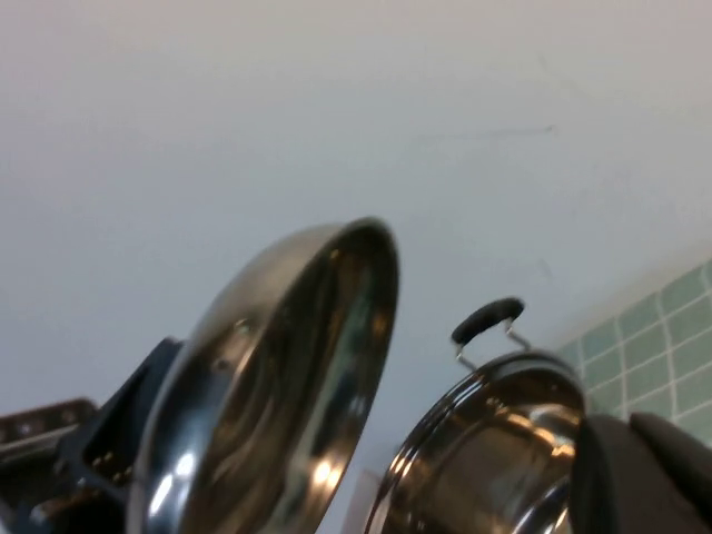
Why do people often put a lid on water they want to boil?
A lid keeps the heat in, so the water boils sooner.
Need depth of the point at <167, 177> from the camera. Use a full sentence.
Along the camera's viewing axis, the point at <167, 177> is 71.4 cm out.
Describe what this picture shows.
A tilted view shows two shiny metal vessels, one with a black-topped handle, in front of a pale wall with some green tiles.
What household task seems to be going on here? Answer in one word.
Cooking
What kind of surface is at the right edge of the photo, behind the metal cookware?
Green tiles
